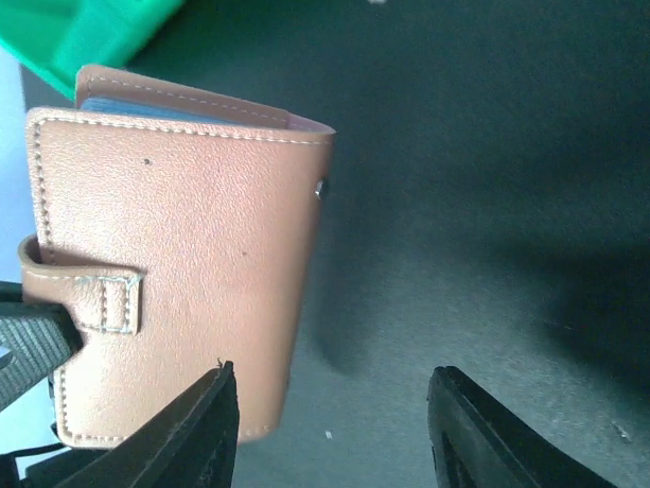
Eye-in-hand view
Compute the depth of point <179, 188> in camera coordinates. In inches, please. 4.3
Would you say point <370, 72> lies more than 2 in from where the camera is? Yes.
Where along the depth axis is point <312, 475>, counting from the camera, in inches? 7.2
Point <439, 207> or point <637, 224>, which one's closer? point <637, 224>
